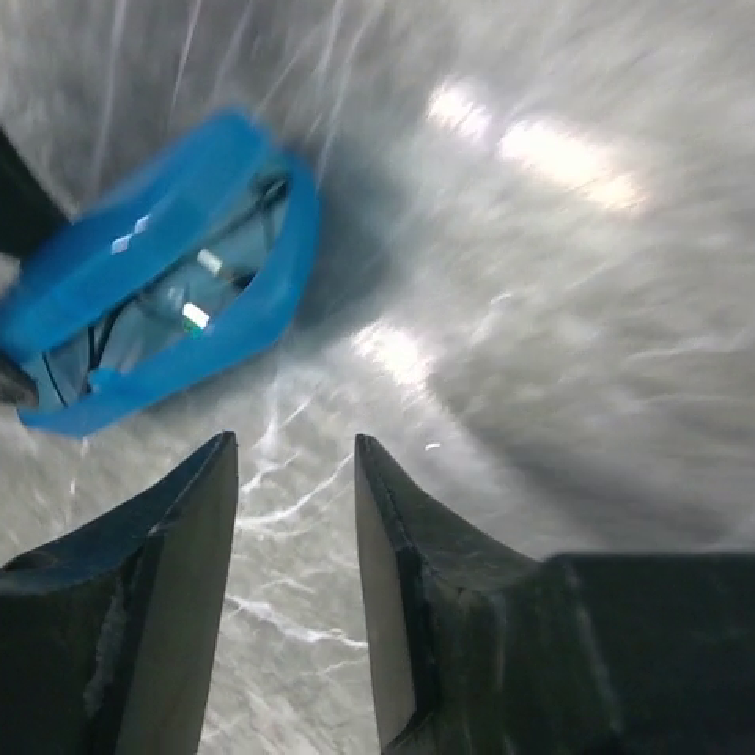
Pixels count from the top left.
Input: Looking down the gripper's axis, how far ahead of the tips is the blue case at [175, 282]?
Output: Roughly 5 centimeters
